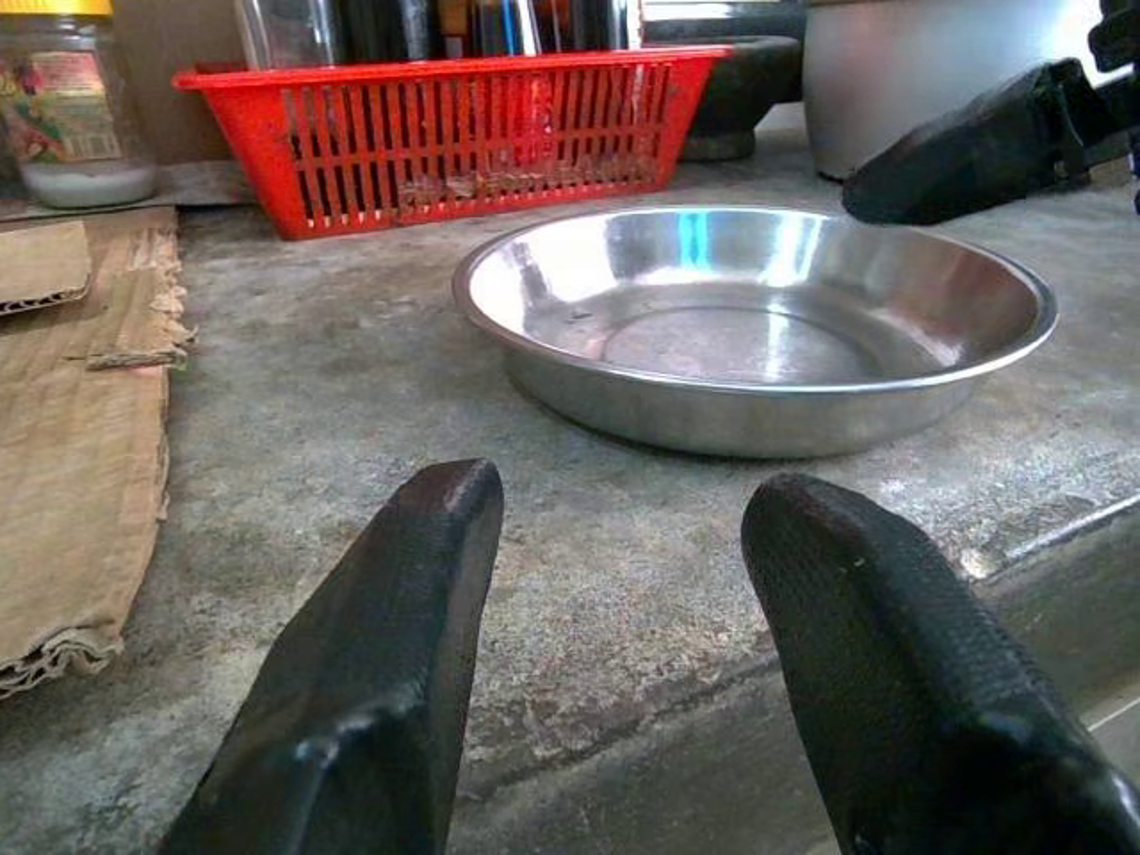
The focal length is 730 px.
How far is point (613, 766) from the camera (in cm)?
11.3
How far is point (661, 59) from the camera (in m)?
0.40
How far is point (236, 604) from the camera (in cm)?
13.5
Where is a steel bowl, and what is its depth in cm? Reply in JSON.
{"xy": [709, 330], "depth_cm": 24.7}
